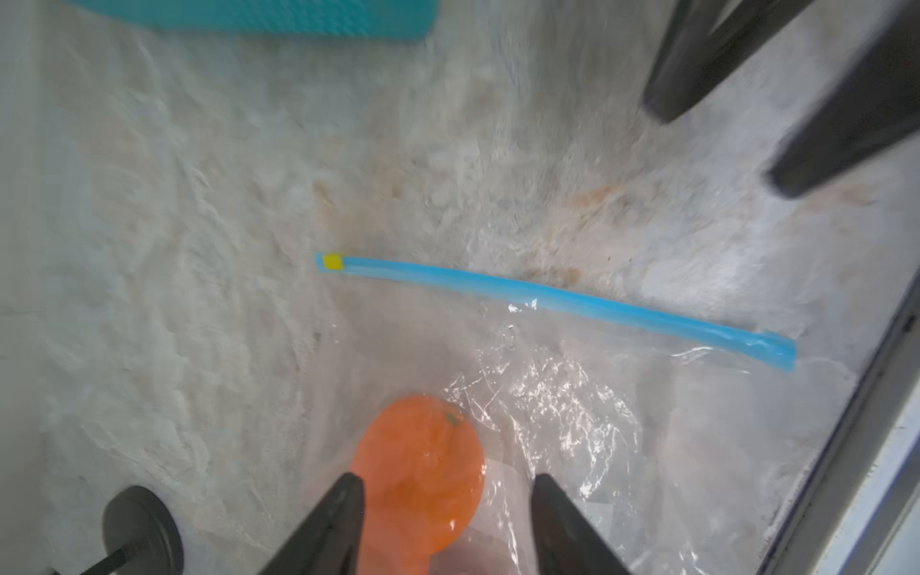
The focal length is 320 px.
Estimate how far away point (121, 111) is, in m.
0.292
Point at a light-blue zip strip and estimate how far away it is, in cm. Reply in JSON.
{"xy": [771, 348], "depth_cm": 16.0}
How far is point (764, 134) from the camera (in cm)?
15.2
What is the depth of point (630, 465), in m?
0.188
